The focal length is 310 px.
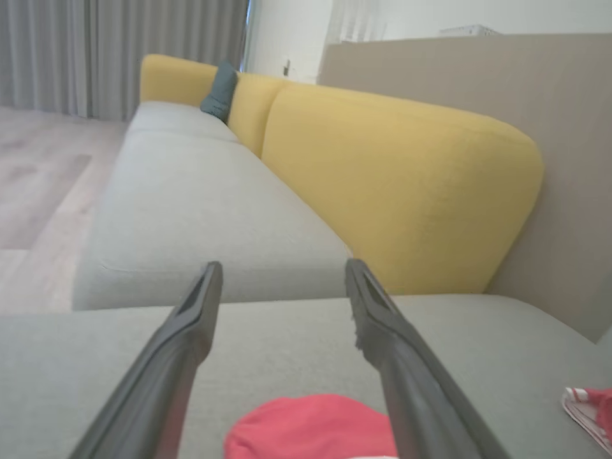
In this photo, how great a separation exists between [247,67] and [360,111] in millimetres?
2765

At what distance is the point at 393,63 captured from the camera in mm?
1234

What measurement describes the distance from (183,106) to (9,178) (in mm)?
1288

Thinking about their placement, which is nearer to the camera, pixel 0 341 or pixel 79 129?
pixel 0 341

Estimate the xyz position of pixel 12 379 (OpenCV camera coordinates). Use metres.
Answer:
(-0.259, 0.133, 0.240)

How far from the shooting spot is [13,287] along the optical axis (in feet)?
2.631

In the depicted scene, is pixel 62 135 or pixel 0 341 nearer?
pixel 0 341

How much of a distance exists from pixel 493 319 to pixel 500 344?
0.283 feet

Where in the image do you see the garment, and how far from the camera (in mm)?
(313, 424), 244 mm

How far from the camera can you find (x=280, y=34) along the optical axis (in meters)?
2.323

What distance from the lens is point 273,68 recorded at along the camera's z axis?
245.7 centimetres

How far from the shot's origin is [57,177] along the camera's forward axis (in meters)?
1.522

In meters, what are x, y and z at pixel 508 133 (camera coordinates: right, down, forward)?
(0.398, -0.189, 0.641)

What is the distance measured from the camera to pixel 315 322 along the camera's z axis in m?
0.418

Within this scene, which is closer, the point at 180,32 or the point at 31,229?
the point at 31,229

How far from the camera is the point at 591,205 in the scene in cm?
66.0

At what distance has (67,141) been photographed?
6.941 ft

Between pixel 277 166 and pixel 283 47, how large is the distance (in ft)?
4.535
